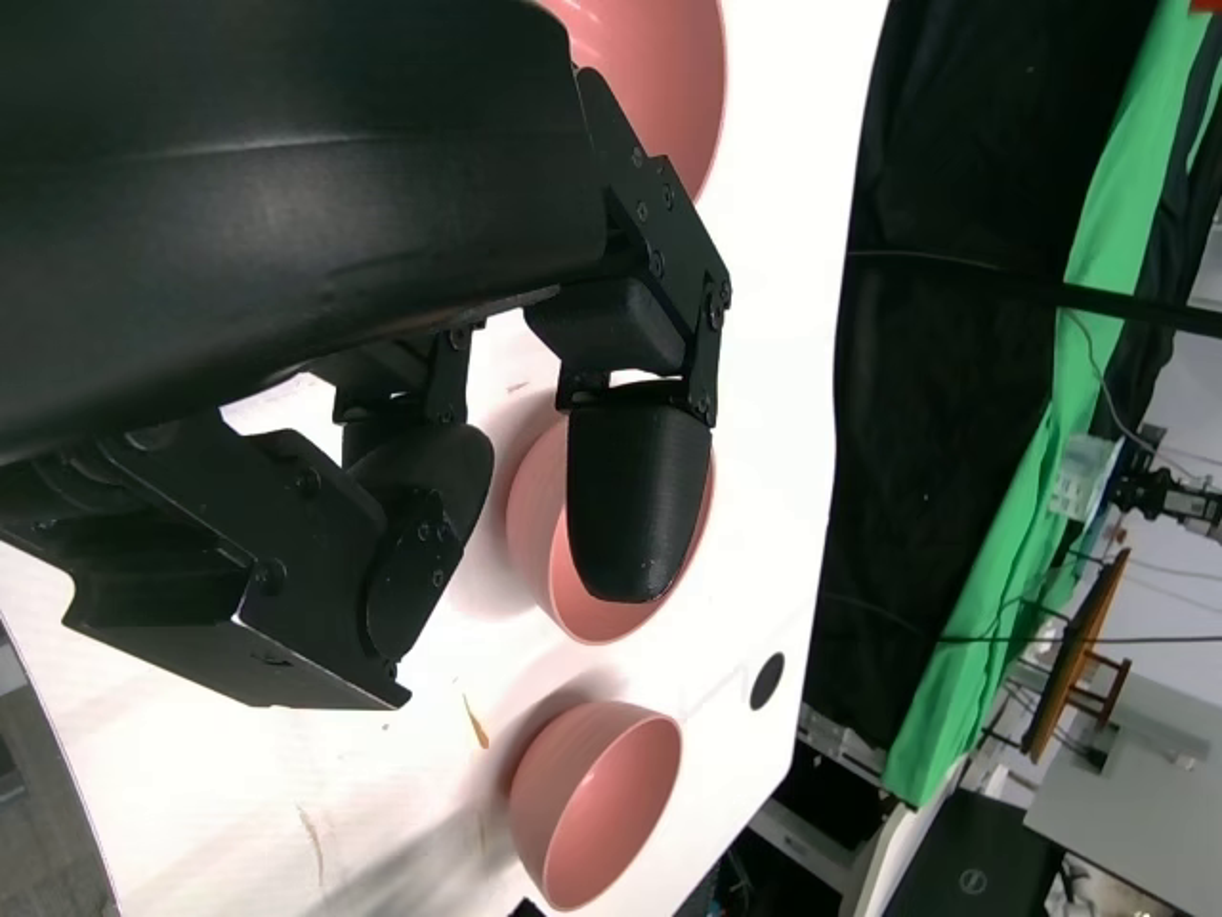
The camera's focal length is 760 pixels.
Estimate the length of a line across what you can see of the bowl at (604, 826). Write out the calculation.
Actual size ≈ 10.2 cm
Edge pixels: (537, 882), (637, 707)
Size in pixels = √((637 - 537)² + (882 - 707)²) = 202 px
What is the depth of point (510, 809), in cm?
41.2
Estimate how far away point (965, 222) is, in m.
0.83
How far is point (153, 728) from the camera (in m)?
0.26
